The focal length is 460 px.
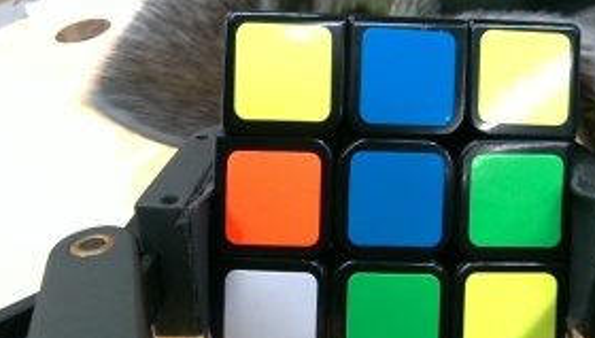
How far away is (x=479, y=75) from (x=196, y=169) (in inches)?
2.09

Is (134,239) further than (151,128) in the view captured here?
No

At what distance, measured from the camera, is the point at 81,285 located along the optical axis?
6.4 cm

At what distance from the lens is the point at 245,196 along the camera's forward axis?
83mm

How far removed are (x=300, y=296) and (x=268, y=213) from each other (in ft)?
0.05

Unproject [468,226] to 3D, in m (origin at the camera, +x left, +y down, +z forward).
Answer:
(-0.030, 0.010, 0.079)

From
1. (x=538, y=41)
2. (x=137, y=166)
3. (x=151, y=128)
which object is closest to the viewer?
(x=538, y=41)

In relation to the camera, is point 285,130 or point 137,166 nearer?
point 285,130

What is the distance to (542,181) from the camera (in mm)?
77

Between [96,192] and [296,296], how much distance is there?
206 millimetres

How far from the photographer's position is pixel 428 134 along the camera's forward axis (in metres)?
0.08

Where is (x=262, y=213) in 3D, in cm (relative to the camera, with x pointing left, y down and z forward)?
(0.6, 0.8, 8.3)

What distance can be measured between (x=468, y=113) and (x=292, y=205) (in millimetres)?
35

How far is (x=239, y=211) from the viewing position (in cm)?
8.3

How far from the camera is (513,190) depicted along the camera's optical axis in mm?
78

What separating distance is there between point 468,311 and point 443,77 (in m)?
0.04

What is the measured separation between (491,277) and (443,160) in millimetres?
22

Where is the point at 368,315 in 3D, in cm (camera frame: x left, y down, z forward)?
(-1.3, 2.6, 8.2)

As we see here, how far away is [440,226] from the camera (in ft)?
0.26

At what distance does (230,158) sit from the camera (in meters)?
0.08

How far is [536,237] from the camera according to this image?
0.08 metres

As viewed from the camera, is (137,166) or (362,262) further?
(137,166)

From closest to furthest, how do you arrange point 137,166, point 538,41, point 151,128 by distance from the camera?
point 538,41
point 151,128
point 137,166
